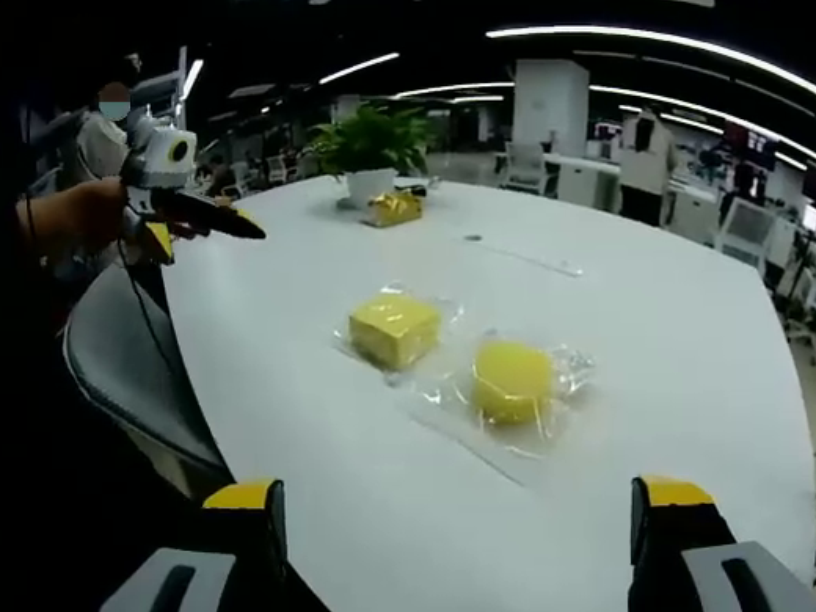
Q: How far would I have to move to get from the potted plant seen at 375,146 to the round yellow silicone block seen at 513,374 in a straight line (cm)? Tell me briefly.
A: Roughly 81.8 cm in a straight line.
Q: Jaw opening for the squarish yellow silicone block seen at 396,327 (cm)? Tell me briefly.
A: Just about 10.0 cm.
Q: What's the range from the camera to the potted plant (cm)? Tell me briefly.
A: About 80.7 cm from the camera.
